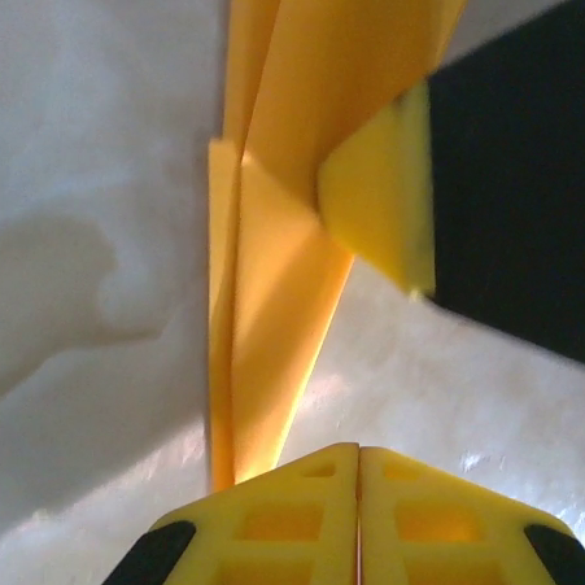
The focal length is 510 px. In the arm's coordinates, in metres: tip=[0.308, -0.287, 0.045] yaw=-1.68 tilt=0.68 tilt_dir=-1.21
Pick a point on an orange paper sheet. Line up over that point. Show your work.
Orange paper sheet: pixel (328, 43)
Spot straight below the gripper: (287, 417)
Gap right in the image ≈ 0.010 m
Gap up in the image ≈ 0.083 m
Image right, in the arm's axes = (cos(yaw), sin(yaw)) = (cos(-1.68), sin(-1.68)) = (-0.109, -0.994)
Image up, in the arm's axes = (-sin(yaw), cos(yaw)) = (0.994, -0.109)
Move = gap right × image right + gap up × image up = 0.010 × (-0.109, -0.994) + 0.083 × (0.994, -0.109) = (0.081, -0.019) m
Target = tip + move = (0.308, -0.287) + (0.081, -0.019) = (0.389, -0.306) m
Length of the move = √(0.081² + (-0.019)²) = 0.083 m
Lined up before moving (within 0.02 m)? 0.083 ≥ 0.02, so no
